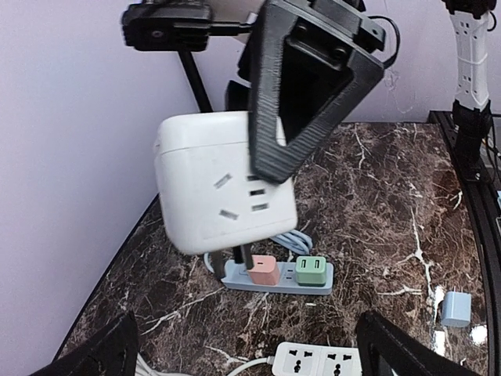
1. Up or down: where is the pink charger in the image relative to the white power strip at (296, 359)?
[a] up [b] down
a
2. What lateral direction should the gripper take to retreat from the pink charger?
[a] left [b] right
a
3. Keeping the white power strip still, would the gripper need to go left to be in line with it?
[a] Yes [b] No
b
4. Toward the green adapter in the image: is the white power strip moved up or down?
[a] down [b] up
b
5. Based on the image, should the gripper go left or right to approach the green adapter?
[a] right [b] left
a
